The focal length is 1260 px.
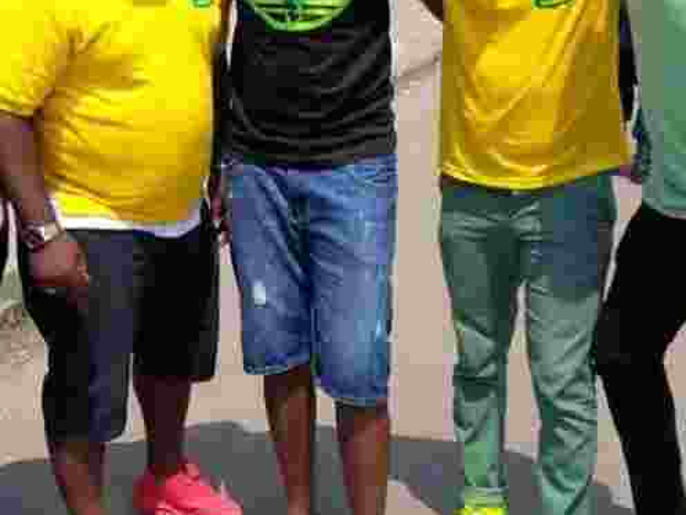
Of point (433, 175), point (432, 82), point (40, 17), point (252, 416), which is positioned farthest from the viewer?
point (432, 82)

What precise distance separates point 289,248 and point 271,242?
0.18 feet

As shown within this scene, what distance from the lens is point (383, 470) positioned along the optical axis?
3.56m

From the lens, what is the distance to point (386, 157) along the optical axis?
3.47m

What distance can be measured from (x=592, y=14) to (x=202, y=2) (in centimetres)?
104

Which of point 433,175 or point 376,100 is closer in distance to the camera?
point 376,100

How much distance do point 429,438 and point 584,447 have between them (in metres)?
1.24

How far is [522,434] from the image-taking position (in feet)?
15.4

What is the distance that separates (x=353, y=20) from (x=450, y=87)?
37 cm

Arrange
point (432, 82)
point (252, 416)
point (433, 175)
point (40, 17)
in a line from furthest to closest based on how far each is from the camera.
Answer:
point (432, 82) → point (433, 175) → point (252, 416) → point (40, 17)

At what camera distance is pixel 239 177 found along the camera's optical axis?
139 inches

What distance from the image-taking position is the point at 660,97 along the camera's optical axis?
10.4 feet

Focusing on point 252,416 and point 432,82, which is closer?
point 252,416

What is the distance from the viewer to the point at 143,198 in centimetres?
338

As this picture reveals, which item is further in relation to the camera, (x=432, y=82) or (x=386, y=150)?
(x=432, y=82)

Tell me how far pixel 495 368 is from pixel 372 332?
48cm

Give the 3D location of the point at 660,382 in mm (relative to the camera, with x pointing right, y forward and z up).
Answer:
(875, 3599, -343)

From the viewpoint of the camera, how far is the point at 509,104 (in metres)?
3.37

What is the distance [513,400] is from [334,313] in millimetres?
1722

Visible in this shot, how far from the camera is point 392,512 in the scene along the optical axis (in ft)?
13.6

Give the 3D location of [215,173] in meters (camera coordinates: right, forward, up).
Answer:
(-0.38, 3.75, 0.25)

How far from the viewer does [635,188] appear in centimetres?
834

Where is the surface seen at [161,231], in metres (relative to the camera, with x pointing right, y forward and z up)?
(-0.51, 3.49, 0.07)
